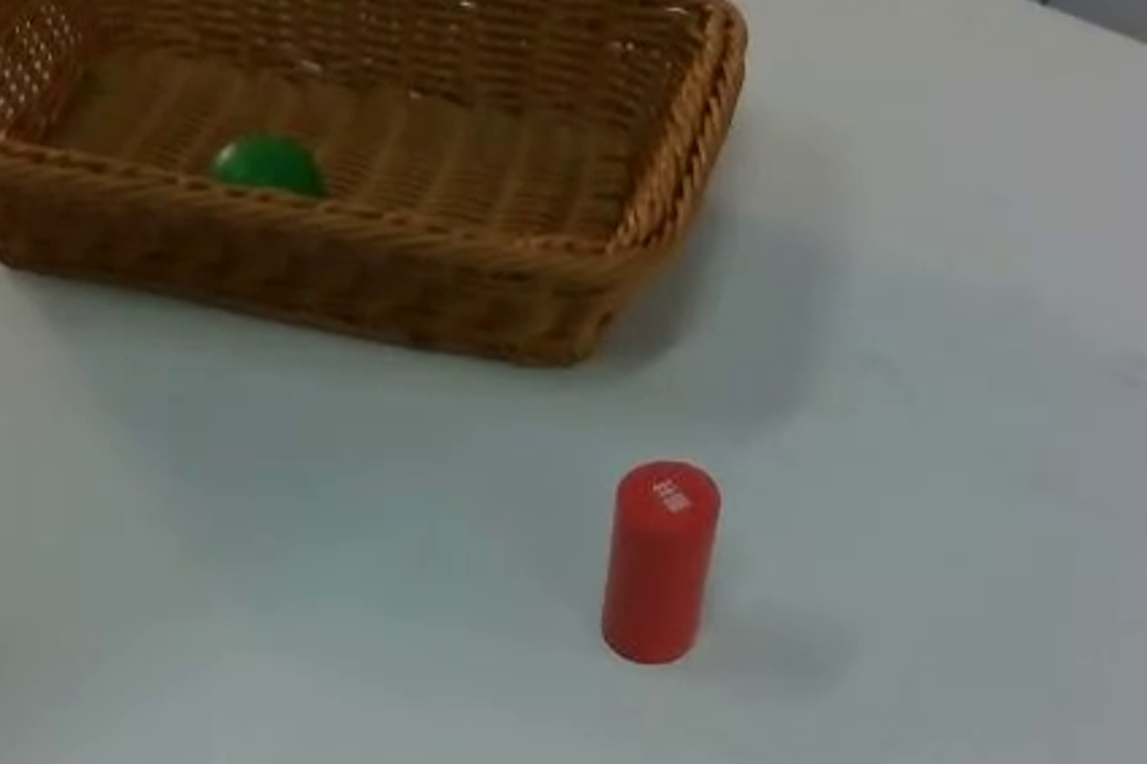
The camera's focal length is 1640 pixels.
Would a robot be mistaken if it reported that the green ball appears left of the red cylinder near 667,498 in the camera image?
No.
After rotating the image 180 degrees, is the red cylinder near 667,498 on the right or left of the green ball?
Left.
